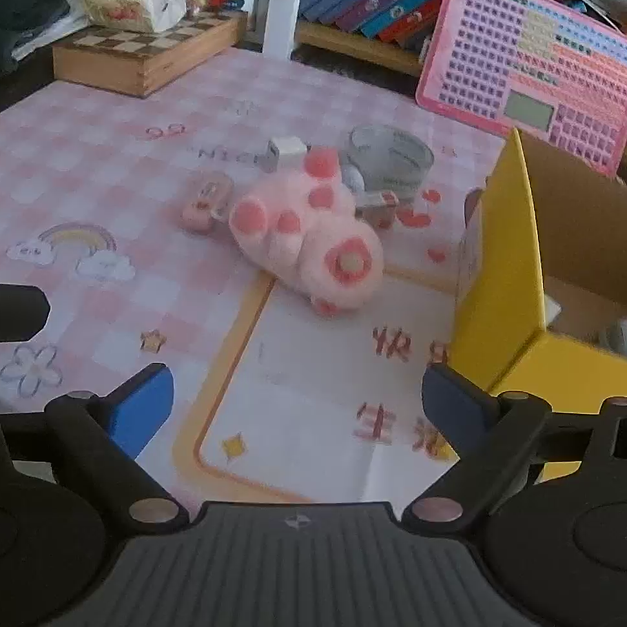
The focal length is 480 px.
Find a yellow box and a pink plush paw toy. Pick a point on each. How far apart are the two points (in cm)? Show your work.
Yellow box: at (553, 226), depth ≈ 36.9 cm
Pink plush paw toy: at (298, 226), depth ≈ 29.9 cm
Difference in the image plane ≈ 21.8 cm
Depth difference = 36.9 − 29.9 = 7.0 cm
Distance = √(difference in the image plane² + depth difference²) = √(21.8² + 7.0²) = 22.9 cm
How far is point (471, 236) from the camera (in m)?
0.37
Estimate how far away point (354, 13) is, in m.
0.68
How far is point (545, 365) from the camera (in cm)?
18.8
